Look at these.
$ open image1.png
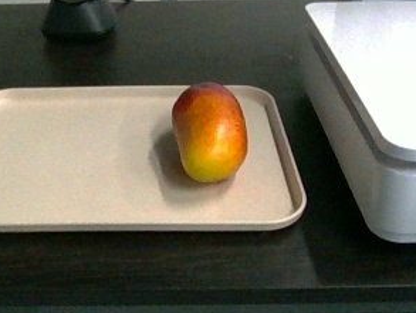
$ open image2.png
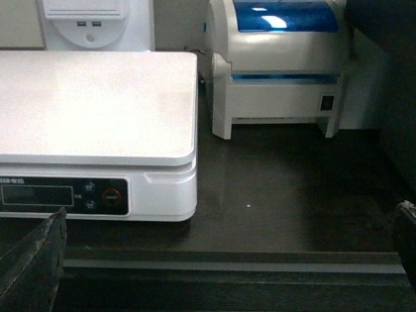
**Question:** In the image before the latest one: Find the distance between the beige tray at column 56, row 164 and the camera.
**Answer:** Approximately 19.4 inches

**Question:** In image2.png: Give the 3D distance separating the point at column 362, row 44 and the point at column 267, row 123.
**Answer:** Approximately 6.6 inches

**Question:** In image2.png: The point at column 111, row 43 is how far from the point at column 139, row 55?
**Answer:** Approximately 4.2 inches

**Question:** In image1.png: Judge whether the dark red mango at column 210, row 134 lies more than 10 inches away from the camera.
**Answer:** Yes

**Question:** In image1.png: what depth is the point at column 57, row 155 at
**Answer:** Approximately 19.8 inches

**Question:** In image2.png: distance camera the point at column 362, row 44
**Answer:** Approximately 19.6 inches

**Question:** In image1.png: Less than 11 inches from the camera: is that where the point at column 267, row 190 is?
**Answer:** No

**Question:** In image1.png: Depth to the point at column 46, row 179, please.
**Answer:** Approximately 18.6 inches

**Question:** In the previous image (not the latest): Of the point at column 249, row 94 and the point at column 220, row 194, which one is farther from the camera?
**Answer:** The point at column 249, row 94

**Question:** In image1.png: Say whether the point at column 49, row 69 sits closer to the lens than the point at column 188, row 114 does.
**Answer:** No

